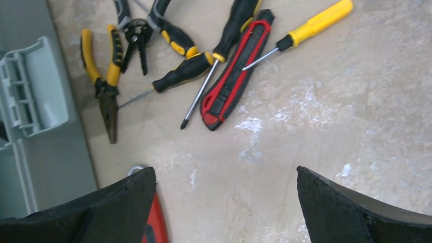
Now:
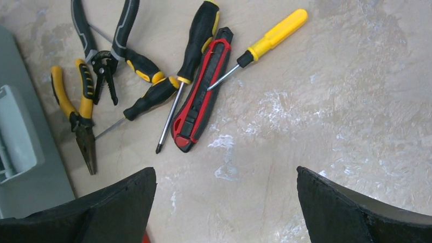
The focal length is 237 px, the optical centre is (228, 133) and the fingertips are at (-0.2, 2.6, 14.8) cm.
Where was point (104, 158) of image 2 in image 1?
[125, 128]
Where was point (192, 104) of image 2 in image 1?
[225, 83]
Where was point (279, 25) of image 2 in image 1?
[323, 13]
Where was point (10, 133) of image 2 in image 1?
[40, 87]
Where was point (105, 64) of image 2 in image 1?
[139, 32]
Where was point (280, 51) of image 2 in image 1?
[319, 40]
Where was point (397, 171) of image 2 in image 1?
[423, 172]
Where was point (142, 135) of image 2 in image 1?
[168, 109]
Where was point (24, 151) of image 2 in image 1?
[52, 108]
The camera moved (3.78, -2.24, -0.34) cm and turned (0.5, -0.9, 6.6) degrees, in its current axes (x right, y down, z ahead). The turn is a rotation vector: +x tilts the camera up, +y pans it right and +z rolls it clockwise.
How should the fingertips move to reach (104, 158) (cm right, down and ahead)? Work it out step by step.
In image 1: (125, 128)
Lens distortion: small
With the camera's turn undone = (125, 128) rotated by (-0.5, 0.9, -6.6) degrees = (130, 142)
Parallax in x = 130 - 104 = 26 px
Pixels from centre = 130 - 228 = -98 px
Depth = (focal length * move right - pixels from centre * move ahead) / parallax = (237 * 3.78 - (-98) * (-0.34)) / 26 = (895.86 - 33.32) / 26 = 862.54 / 26 = 33.2 cm
Right of the camera ≈ -17.6 cm
Down from the camera ≈ 3.6 cm
From the fingertips = (right, down, depth) - fingertips = (-17.6, 3.6, 33.2) - (-0.2, 2.6, 14.8) = (-17.4, 1.0, 18.4) cm
If I closed now, would that point be between the fingertips? no
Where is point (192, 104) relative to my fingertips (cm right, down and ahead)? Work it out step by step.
In image 1: (225, 83)
Lens distortion: small
With the camera's turn undone = (225, 83) rotated by (-0.5, 0.9, -6.6) degrees = (223, 86)
Parallax in x = 223 - 192 = 31 px
Pixels from centre = 223 - 228 = -5 px
Depth = (focal length * move right - pixels from centre * move ahead) / parallax = (237 * 3.78 - (-5) * (-0.34)) / 31 = (895.86 - 1.7) / 31 = 894.16 / 31 = 28.8 cm
Right of the camera = (x - centre x) * depth / focal length = (192 - 228) * 28.8 / 237 = -4.4 cm
Down from the camera = (y - centre y) * depth / focal length = (104 - 133) * 28.8 / 237 = -3.5 cm
From the fingertips = (right, down, depth) - fingertips = (-4.4, -3.5, 28.8) - (-0.2, 2.6, 14.8) = (-4.2, -6.1, 14.0) cm
If I closed now, would that point be between the fingertips? no
